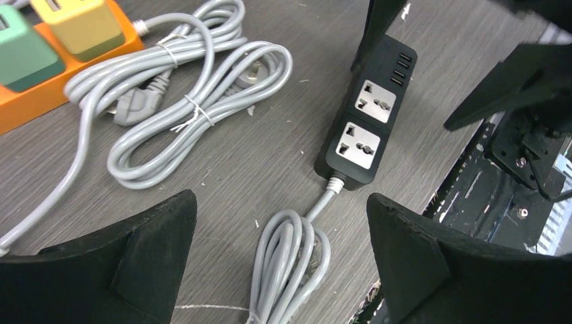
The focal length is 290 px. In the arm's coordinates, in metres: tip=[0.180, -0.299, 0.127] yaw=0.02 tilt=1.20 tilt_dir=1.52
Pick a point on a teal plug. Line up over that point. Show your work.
Teal plug: pixel (30, 62)
Where the gripper would land: (258, 224)
Error right in the picture ≈ -0.166 m
Error up in the picture ≈ 0.097 m
Picture right, in the arm's axes = (cos(yaw), sin(yaw)) = (cos(0.02), sin(0.02)) = (1.000, 0.020)
Picture up, in the arm's axes = (-sin(yaw), cos(yaw)) = (-0.020, 1.000)
Move = error right * picture right + error up * picture up = -0.166 * (1.000, 0.020) + 0.097 * (-0.020, 1.000) = (-0.168, 0.094) m
Target = tip + move = (0.180, -0.299) + (-0.168, 0.094) = (0.012, -0.205) m
Length of the move = sqrt((-0.168)^2 + 0.094^2) = 0.193 m
Lined up before moving (within 0.02 m)? 0.193 >= 0.02, so no
